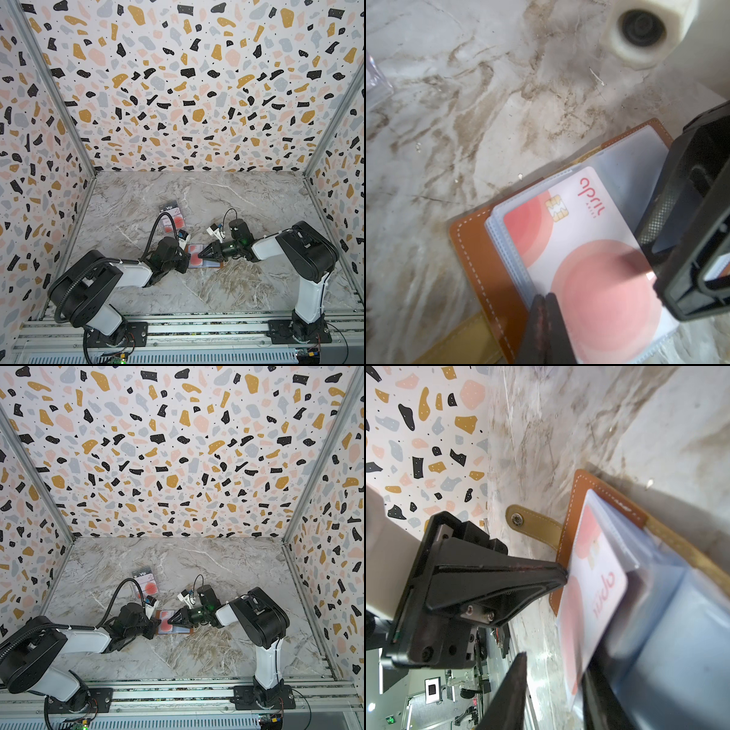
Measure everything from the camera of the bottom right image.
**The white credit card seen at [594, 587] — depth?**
8.2 cm

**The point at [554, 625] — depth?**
17.3 cm

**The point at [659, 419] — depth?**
7.2 cm

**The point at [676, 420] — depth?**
6.6 cm

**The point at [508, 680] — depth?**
7.5 cm

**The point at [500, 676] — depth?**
48.7 cm

